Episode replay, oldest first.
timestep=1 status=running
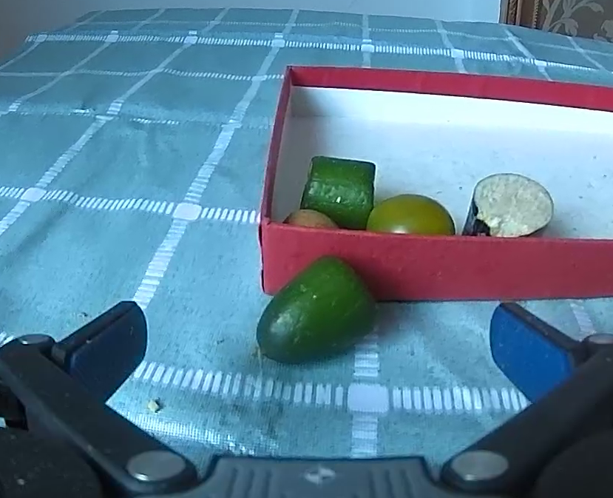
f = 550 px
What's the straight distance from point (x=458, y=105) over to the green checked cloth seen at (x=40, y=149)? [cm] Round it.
27cm.
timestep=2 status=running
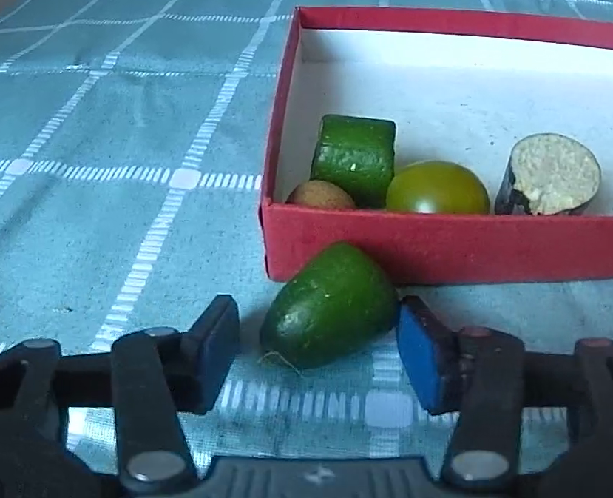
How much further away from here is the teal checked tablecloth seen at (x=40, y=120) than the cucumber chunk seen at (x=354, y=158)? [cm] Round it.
8cm.
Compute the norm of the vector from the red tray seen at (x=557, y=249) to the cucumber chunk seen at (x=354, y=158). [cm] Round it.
8cm.
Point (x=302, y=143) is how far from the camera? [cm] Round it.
24cm.
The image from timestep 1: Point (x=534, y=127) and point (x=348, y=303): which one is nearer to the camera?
Point (x=348, y=303).
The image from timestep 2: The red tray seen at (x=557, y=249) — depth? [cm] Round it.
17cm.
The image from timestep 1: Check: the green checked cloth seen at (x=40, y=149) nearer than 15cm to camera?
No.
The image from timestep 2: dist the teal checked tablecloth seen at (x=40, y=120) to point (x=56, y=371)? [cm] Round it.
24cm.
